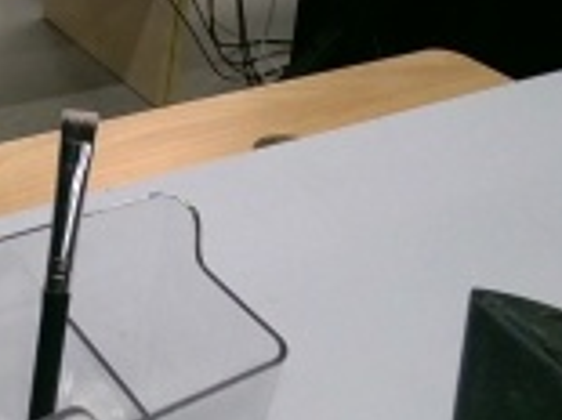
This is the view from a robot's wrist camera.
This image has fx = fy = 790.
Question: Distance from the spot at (371, 320) to the black-handled brush at (52, 353)? Answer in millimetres. Number only.
Answer: 190

Question: Distance from the spot at (99, 334) to the spot at (74, 85)? Answer in millimetres. Number only.
Answer: 1652

Question: Distance from the spot at (556, 95) to the spot at (1, 349)? Answer in millimetres. Number only.
Answer: 500

Question: Distance from the spot at (96, 298) to the spot at (549, 56)? Answer in millimetres. Number only.
Answer: 1338

Question: Give me the depth of the black-handled brush at (52, 353). Answer in millimetres. Number only.
Answer: 197

Question: Tell me the distance from the camera to the spot at (96, 298). Answer in millimetres. Number only.
Answer: 222

Question: Quick one: depth of the spot at (371, 320)? Answer in millimetres. Number only.
Answer: 360

Question: Work out whether the spot at (74, 85) or the spot at (549, 56) is the more distant one.
Answer: spot at (74, 85)

